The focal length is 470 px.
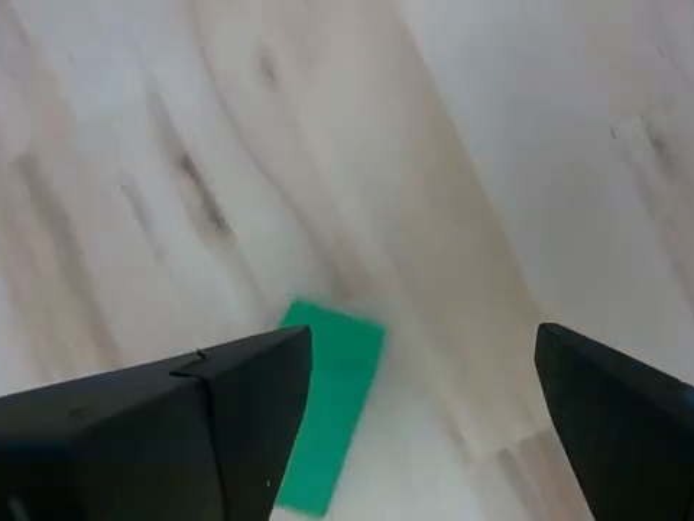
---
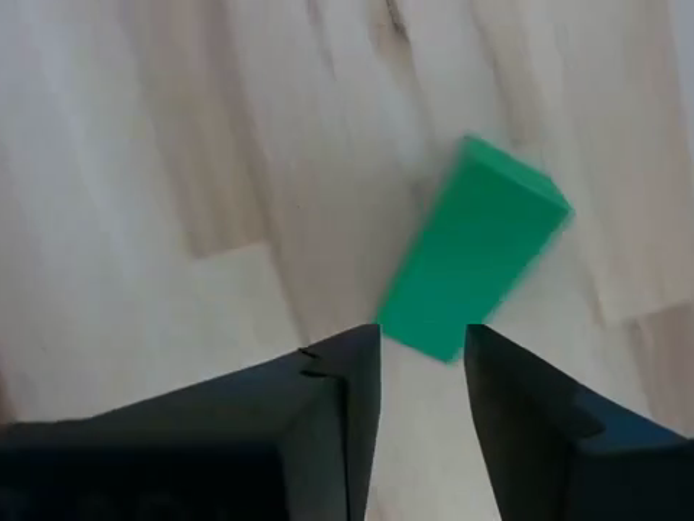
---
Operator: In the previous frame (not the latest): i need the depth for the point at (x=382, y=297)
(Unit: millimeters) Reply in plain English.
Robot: It's 147 mm away.
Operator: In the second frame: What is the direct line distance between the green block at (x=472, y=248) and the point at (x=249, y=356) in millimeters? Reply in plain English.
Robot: Best guess: 75 mm.
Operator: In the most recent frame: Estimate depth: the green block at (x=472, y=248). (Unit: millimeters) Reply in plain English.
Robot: Approximately 125 mm.
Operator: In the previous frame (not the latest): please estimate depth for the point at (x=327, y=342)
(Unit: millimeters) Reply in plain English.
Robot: Somewhere near 146 mm.
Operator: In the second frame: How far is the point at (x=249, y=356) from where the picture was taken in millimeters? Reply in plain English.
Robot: About 146 mm.
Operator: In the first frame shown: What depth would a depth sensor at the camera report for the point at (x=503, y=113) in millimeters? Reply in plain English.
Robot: About 142 mm from the camera.
